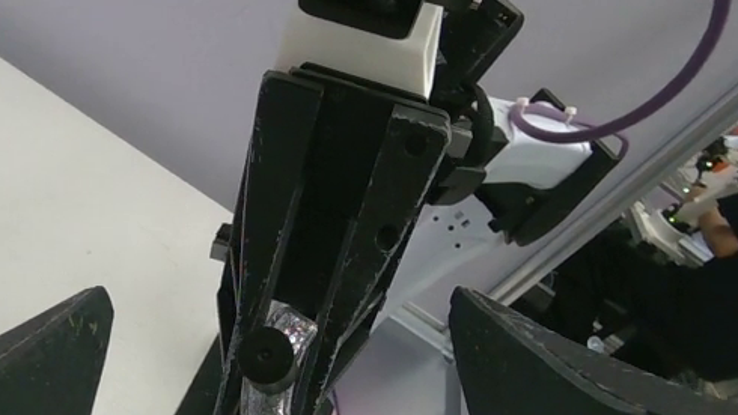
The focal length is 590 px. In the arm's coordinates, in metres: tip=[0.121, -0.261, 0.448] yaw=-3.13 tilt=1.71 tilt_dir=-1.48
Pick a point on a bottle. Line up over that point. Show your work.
Bottle: pixel (268, 375)
Spot straight below the gripper: (251, 332)
Gap right in the picture ~ 0.008 m
Gap up in the picture ~ -0.008 m
Picture right, in the arm's axes = (cos(yaw), sin(yaw)) = (cos(-3.13), sin(-3.13)) = (-1.000, -0.012)
Picture up, in the arm's axes = (-sin(yaw), cos(yaw)) = (0.012, -1.000)
Move = gap right * picture right + gap up * picture up = 0.008 * (-1.000, -0.012) + (-0.008) * (0.012, -1.000) = (-0.008, 0.008) m
Goal = tip + move = (0.121, -0.261) + (-0.008, 0.008) = (0.113, -0.253) m
Distance to move = sqrt((-0.008)**2 + 0.008**2) = 0.011 m
Lined up to begin with (within 0.02 m)? 0.011 < 0.02, so yes
